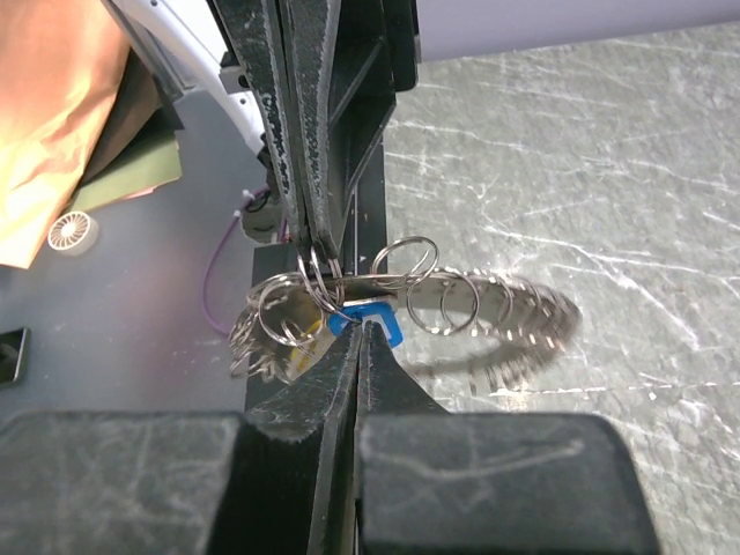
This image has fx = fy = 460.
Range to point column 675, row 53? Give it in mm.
629
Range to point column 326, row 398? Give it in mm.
85
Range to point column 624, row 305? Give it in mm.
479
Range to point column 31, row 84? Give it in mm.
680
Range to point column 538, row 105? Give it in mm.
621
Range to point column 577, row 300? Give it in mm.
489
